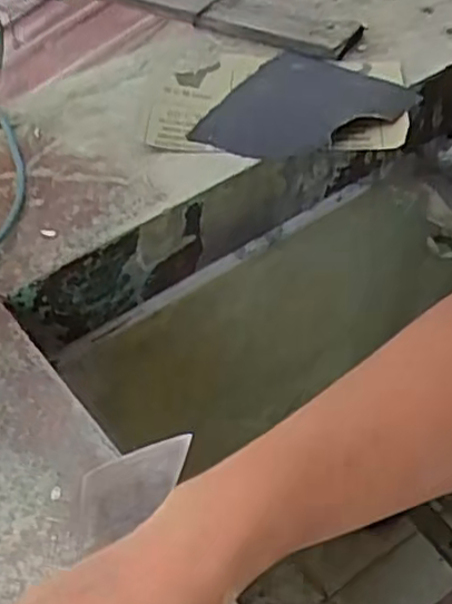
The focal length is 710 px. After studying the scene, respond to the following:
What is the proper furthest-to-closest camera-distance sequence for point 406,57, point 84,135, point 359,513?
1. point 406,57
2. point 84,135
3. point 359,513

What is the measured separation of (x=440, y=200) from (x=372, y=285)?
0.210 m

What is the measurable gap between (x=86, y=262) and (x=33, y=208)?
0.235ft

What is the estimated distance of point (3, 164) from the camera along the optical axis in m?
0.608

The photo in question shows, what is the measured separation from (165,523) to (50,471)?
158mm

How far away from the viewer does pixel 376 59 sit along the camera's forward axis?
694mm

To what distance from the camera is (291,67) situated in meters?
0.677

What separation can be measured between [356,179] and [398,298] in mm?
255

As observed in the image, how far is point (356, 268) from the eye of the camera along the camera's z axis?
2.795ft

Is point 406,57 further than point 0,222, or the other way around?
point 406,57

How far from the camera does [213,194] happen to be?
0.577m

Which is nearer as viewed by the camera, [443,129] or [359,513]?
[359,513]

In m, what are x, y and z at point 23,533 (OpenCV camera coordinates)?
(-0.113, 0.129, 0.379)

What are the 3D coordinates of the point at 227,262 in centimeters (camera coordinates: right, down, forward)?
(0.2, -3.3, 64.1)

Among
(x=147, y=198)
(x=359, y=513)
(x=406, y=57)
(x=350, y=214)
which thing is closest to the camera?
(x=359, y=513)

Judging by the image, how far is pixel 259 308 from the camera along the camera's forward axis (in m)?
0.818

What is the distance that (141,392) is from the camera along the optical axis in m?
0.764

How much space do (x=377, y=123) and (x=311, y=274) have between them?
246 mm

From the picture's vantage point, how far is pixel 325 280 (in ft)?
2.781

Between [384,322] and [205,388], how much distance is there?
0.856ft

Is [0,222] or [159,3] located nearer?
[0,222]

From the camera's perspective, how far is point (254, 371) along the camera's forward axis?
88.7 cm

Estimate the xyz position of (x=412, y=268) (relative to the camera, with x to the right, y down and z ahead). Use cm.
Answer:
(22.6, -3.8, 86.9)
